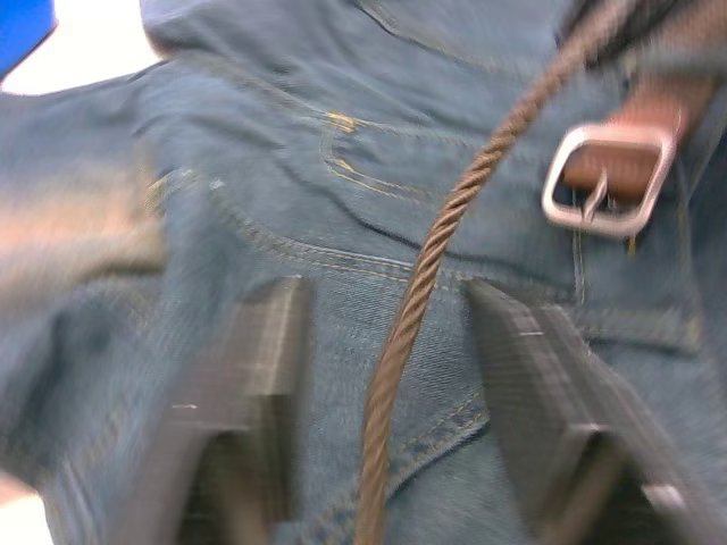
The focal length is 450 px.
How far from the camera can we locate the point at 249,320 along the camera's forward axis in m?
0.074

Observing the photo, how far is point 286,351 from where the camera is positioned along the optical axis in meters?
0.069

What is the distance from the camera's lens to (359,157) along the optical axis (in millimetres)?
286

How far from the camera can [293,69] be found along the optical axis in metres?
0.335

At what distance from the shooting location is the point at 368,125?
30.3 cm

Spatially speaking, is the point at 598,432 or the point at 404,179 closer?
the point at 598,432

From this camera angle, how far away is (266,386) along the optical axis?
63 mm

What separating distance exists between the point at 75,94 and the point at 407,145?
276 mm

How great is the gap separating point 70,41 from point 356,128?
280 millimetres

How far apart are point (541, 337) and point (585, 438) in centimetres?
1.6

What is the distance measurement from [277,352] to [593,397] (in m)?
0.046

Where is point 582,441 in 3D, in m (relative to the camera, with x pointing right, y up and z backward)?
(0.030, -0.023, -0.060)

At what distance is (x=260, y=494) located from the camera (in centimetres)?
6.7

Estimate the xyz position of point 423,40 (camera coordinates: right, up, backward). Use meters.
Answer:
(0.046, 0.180, -0.344)

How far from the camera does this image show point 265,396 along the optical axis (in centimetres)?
6.2

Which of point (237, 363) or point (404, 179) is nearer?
point (237, 363)

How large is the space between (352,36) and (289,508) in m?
0.360

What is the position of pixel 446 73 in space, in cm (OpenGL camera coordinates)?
(6.0, 14.4, -32.2)

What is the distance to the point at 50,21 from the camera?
37.6 cm
